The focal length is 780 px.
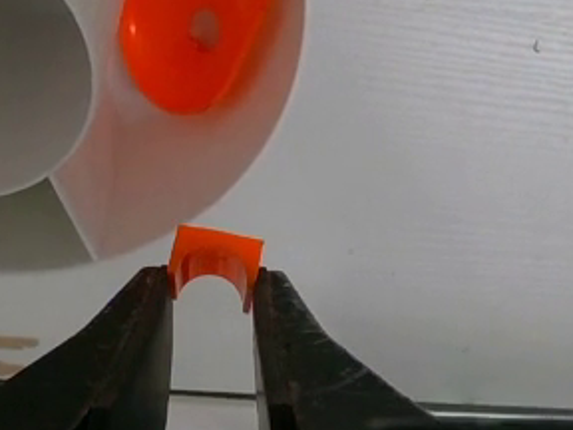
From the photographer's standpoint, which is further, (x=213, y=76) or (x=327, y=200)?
(x=327, y=200)

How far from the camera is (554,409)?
0.41 meters

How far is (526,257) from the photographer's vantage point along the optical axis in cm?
34.3

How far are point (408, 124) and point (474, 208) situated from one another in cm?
5.2

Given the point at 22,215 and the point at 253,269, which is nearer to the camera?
the point at 253,269

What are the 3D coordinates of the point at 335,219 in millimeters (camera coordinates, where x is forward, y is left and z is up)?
(322, -20, -2)

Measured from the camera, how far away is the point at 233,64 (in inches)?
8.14

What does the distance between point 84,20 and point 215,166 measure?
6.7 cm

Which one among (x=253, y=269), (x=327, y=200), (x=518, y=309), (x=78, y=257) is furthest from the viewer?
(x=518, y=309)

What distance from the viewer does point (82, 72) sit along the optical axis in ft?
0.50

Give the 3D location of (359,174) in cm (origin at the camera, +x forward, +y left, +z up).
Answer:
(30.9, -2.8, 1.6)

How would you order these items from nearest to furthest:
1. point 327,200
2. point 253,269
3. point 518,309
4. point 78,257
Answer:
point 253,269
point 78,257
point 327,200
point 518,309

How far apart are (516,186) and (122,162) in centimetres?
17.0

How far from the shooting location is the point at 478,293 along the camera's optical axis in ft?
1.16

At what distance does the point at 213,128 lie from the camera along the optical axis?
0.21 m

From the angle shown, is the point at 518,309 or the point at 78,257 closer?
the point at 78,257

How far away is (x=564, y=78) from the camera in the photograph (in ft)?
0.95

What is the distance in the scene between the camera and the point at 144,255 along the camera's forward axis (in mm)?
325

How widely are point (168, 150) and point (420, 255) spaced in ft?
0.51

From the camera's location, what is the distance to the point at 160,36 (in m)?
0.22

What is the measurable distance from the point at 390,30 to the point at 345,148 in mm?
50

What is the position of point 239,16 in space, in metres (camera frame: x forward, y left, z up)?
(0.206, 0.013, 0.053)

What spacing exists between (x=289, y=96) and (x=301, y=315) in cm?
7.4
